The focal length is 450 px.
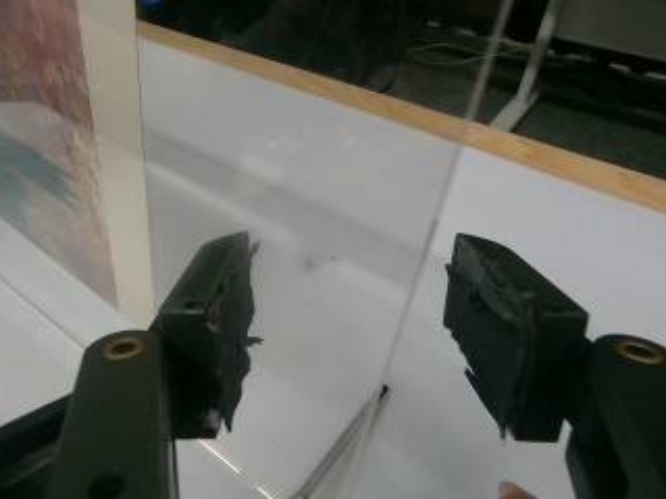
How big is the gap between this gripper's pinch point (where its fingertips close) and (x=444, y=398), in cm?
13.1

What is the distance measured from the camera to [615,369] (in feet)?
0.212

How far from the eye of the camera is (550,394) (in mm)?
75

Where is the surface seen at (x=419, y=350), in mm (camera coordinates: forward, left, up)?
(233, -43, -51)

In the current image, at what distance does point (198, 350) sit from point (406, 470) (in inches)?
6.02

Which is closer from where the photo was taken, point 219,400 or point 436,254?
point 219,400

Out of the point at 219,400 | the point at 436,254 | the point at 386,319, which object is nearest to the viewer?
the point at 219,400

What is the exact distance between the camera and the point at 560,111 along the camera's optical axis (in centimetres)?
164.2

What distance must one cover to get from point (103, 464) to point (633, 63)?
216.6 centimetres

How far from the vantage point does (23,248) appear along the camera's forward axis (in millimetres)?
272

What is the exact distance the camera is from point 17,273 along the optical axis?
0.845 ft

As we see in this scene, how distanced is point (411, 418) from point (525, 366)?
0.480 ft

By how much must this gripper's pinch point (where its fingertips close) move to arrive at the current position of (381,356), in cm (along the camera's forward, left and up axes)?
(11.7, -2.2, -4.8)

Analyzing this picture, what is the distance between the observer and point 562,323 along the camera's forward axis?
0.071 metres

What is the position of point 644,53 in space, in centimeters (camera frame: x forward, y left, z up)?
(140.3, -92.7, 58.9)

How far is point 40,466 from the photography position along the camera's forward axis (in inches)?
2.33

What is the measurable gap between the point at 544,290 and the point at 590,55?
2082 mm

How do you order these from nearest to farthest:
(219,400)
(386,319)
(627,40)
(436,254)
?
(219,400) → (386,319) → (436,254) → (627,40)

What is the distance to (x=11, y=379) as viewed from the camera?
0.694 ft

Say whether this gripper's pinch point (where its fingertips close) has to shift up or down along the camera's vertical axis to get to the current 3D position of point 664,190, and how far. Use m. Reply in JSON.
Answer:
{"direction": "up", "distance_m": 0.052}

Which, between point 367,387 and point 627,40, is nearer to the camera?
point 367,387

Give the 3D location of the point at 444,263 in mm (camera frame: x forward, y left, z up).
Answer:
(275, -66, -8)

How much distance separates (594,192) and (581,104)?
159.7 cm

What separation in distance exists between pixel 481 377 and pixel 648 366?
28 millimetres

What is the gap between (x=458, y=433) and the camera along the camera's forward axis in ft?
0.670

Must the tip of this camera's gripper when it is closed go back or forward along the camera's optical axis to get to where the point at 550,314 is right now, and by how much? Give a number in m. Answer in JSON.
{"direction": "back", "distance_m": 0.042}

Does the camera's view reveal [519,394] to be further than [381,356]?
No
